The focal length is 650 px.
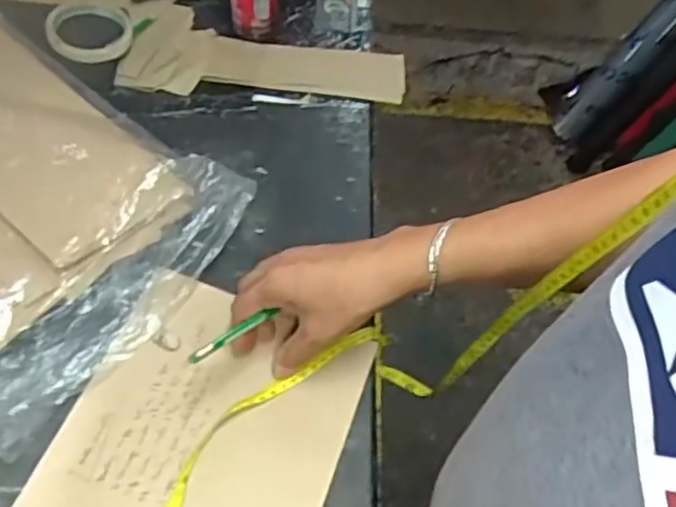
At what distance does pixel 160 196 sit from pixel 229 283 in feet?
0.333

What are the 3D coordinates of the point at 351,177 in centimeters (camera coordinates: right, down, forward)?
(1.4, -7.9, 67.7)

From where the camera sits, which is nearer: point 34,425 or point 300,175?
point 34,425

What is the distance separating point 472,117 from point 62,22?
154.5cm

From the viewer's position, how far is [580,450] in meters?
0.289

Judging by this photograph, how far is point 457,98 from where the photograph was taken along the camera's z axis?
211.6cm

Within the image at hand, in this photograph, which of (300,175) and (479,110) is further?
(479,110)

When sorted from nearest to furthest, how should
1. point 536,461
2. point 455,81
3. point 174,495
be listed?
1. point 536,461
2. point 174,495
3. point 455,81

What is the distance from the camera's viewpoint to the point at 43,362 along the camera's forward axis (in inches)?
20.25

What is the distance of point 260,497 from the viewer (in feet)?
1.580

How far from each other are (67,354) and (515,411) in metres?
0.358

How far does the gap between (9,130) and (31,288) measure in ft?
0.651

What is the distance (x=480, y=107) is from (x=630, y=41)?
463mm

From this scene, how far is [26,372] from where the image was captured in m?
0.508

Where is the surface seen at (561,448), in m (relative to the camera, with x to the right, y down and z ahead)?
(0.101, 0.089, 0.298)

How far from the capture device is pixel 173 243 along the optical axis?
0.570 m

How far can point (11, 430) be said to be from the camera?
0.479m

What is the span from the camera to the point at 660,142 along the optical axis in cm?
185.6

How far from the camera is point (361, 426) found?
518 mm

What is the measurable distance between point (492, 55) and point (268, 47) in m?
1.375

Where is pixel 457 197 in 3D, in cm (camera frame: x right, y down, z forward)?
(34.7, -16.3, 190.3)

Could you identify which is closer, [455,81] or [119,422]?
[119,422]

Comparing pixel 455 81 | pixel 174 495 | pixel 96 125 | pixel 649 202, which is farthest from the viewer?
pixel 455 81
